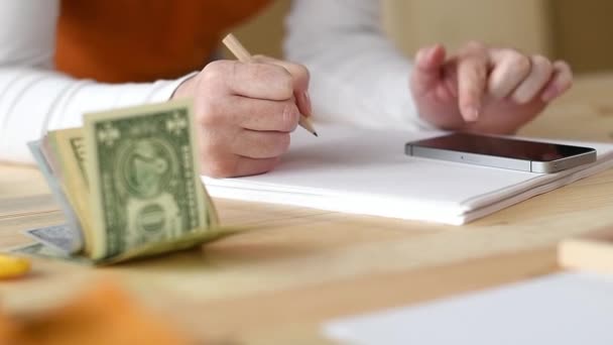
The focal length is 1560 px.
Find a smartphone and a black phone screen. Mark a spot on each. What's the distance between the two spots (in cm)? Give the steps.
Smartphone: pixel (501, 151), depth ≈ 95.9 cm
Black phone screen: pixel (501, 147), depth ≈ 97.5 cm
Difference across the image ≈ 0.3 cm
Depth difference = 97.5 − 95.9 = 1.6 cm
Straight-line distance = √(difference across the image² + depth difference²) = √(0.3² + 1.6²) = 1.6 cm
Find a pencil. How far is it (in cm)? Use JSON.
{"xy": [246, 59], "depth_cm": 93.7}
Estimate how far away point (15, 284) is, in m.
0.734
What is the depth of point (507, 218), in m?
0.843
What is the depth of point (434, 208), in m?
0.836
